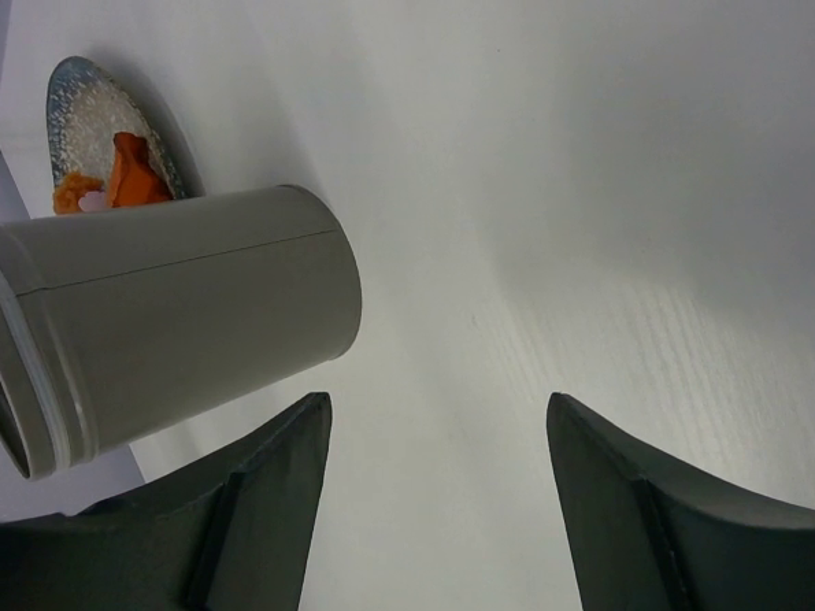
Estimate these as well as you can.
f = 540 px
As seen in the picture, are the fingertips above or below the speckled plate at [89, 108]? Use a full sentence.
The fingertips appear below the speckled plate at [89, 108] in the picture.
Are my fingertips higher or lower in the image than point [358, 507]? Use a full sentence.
The fingertips are higher in the image.
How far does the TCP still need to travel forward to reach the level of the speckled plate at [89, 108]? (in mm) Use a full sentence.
Looking down the gripper's axis, the fingertips are behind the speckled plate by 335mm.
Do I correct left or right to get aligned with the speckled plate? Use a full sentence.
Relative to the end effector, the speckled plate falls on the left.
